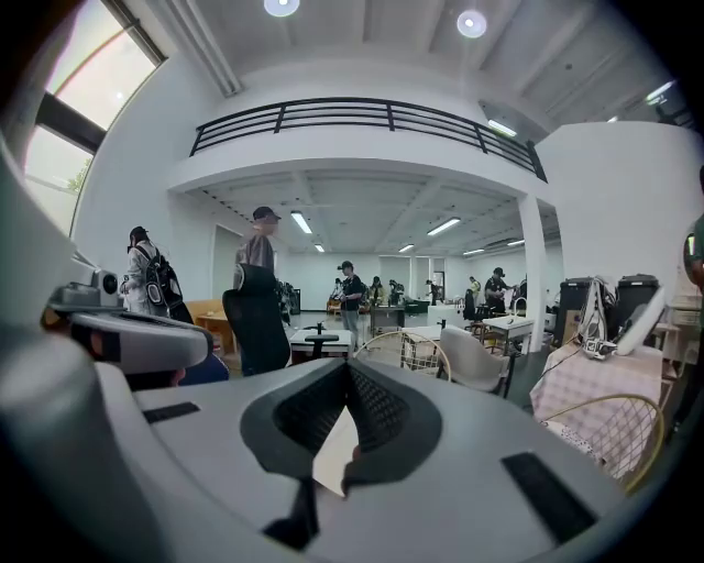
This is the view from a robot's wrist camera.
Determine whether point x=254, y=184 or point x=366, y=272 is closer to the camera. point x=254, y=184
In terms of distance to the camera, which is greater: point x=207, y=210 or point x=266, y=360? point x=207, y=210
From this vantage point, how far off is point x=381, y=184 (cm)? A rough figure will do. 246
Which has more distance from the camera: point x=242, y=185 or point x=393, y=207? point x=393, y=207
